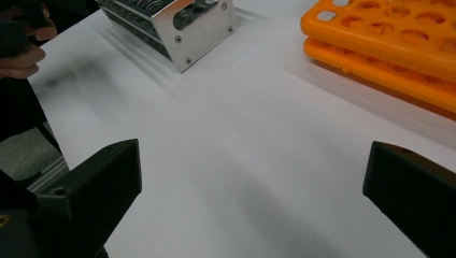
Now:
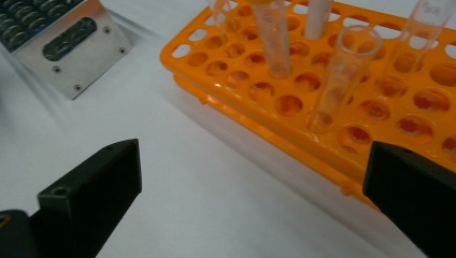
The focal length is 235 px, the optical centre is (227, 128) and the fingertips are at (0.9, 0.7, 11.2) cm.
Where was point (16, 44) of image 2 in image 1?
[154, 10]
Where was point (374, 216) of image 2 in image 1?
out of view
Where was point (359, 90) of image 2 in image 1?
out of view
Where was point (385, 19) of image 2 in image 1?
out of view
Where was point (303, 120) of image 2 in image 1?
out of view
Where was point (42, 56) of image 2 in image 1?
[172, 23]
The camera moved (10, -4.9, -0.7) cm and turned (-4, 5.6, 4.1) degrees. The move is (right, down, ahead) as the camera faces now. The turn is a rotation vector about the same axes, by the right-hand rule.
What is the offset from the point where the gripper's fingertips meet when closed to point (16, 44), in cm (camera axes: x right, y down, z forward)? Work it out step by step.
Same point in image 1: (154, 10)
Lens distortion: small
With the camera's turn undone = (154, 10) rotated by (4, -5.6, -4.1) degrees = (115, -10)
Disparity in x = 115 − 16 = 99 px
Pixels from centre = 115 − 227 = -112 px
Depth = (focal length × move right − pixels from centre × move ahead) / disparity = (235 × 10 − (-112) × (-0.7)) / 99 = (2350 − 78.4) / 99 = 2271.6 / 99 = 22.9 cm
Right of the camera ≈ -20.8 cm
Down from the camera ≈ -8.3 cm
Offset = (right, down, depth) − fingertips = (-20.8, -8.3, 22.9) − (0.9, 0.7, 11.2) = (-21.7, -9.0, 11.7) cm
Would closing now pinch that exact spot? no
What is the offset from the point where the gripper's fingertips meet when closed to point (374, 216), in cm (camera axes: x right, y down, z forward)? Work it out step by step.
Same point in image 1: out of view, so can't triangulate
Depth by eye ≈ 15.2 cm
Right of the camera = (x − centre x) × depth / focal length = (374 − 227) × 15.2 / 235 = 9.5 cm
Down from the camera = (y − centre y) × depth / focal length = (216 − 128) × 15.2 / 235 = 5.7 cm
Offset = (right, down, depth) − fingertips = (9.5, 5.7, 15.2) − (0.9, 0.7, 11.2) = (8.6, 5.0, 4.0) cm
Would closing now pinch that exact spot? no
